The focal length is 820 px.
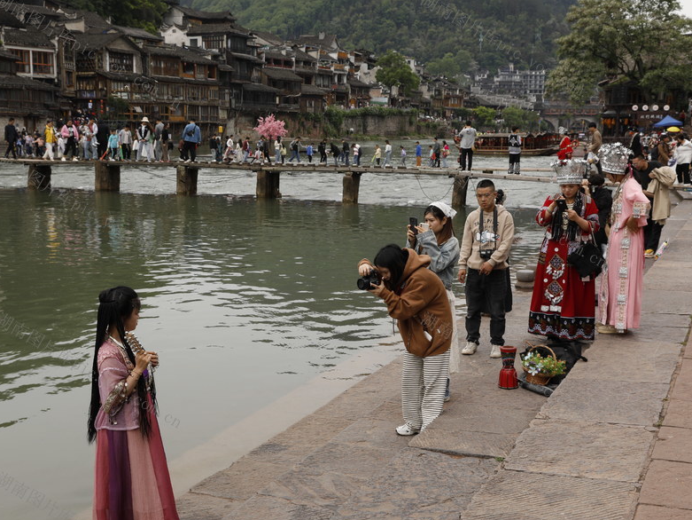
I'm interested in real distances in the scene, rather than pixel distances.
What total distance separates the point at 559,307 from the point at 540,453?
2.63 metres

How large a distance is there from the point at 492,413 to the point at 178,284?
9.74m

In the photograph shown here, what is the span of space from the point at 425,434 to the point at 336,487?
2.78 ft

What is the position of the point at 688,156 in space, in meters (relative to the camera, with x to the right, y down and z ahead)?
(9.75, -2.94, 23.78)

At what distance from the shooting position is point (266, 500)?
5115 millimetres

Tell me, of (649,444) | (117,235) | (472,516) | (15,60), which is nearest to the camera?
(472,516)

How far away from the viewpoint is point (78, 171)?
46.2m

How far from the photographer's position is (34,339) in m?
11.1

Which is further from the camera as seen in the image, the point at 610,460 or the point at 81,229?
the point at 81,229

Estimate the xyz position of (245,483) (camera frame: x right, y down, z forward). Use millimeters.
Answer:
(-773, 1720, 6316)

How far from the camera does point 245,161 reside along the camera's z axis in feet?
114

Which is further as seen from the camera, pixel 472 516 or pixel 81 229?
pixel 81 229

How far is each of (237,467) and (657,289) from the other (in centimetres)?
607

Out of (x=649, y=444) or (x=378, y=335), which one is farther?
(x=378, y=335)

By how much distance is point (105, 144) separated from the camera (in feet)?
111

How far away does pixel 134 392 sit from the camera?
15.2 feet

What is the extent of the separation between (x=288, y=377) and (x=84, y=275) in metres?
7.53

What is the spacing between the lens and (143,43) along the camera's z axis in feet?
219

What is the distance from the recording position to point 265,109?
7928cm

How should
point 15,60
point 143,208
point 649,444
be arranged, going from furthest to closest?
point 15,60
point 143,208
point 649,444

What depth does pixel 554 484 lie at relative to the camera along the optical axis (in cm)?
460

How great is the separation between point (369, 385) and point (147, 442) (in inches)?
169

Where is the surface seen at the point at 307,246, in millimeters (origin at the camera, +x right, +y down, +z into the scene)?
(-958, -336, 20155)
